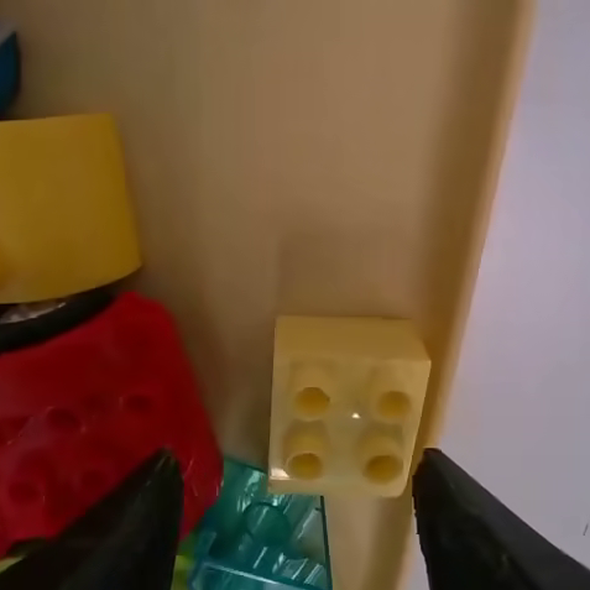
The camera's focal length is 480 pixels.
(1) Direction check: does moving the pale yellow block near (350, 376) to the larger yellow block near (9, 210) mean going left or right in the image?
A. right
B. left
Solution: B
(2) To head to the larger yellow block near (9, 210), should the pale yellow block near (350, 376) move down or up in the image?
A. down
B. up
Solution: B
(3) Looking at this image, is the pale yellow block near (350, 376) too wide for a gripper whose fingers open to 2 centimetres?
A. Yes
B. No
Solution: A
